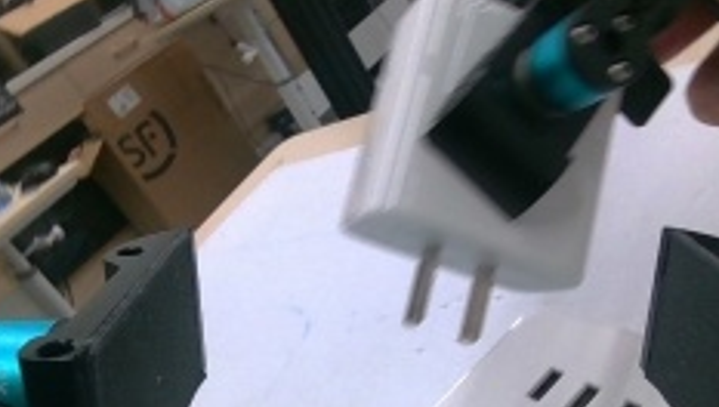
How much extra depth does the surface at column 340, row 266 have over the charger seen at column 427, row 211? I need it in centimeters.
27.5 cm
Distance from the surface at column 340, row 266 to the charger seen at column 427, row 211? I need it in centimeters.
27.8 cm
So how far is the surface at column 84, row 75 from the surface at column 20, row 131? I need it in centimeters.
35.4 cm
